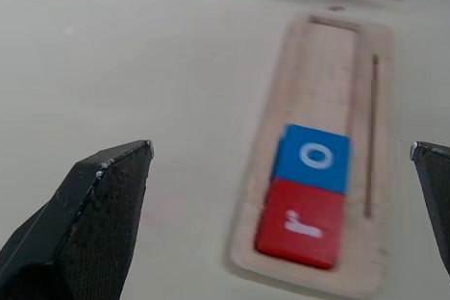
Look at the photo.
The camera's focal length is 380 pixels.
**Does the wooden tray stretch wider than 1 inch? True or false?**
True.

